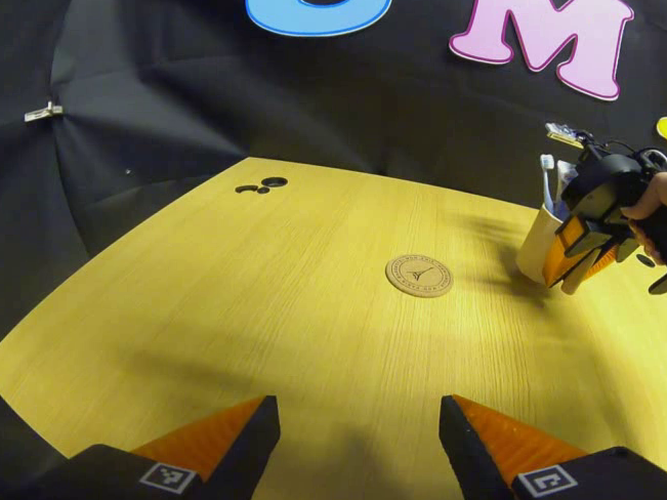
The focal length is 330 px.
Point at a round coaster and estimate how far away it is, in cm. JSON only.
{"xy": [417, 273], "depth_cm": 44.1}
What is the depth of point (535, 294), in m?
0.423
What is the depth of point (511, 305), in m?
0.397
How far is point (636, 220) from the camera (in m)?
0.241
